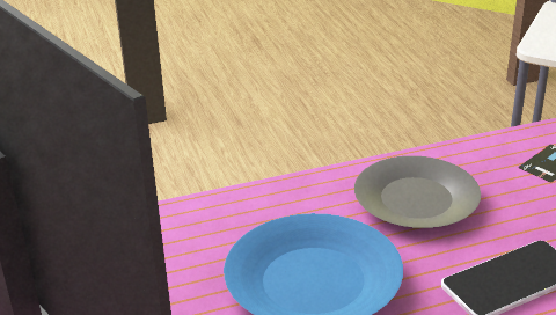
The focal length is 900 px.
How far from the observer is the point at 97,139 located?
602mm

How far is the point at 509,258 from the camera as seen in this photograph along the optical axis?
41.78 inches

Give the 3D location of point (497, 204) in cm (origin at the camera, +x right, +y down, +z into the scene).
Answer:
(28.8, 6.1, 116.9)

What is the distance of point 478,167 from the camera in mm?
1244

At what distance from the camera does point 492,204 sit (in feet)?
3.835

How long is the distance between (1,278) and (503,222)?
616 mm

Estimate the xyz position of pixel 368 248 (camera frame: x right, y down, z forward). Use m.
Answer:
(0.109, 0.109, 1.078)

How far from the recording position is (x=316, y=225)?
1113mm

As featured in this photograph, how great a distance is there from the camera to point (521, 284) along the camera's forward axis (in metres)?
1.022

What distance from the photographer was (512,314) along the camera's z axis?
0.992 meters

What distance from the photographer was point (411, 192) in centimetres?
118.9

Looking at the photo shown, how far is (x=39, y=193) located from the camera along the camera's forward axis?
0.740 meters

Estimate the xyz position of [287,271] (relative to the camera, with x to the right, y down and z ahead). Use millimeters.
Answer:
(12, 134, 1060)
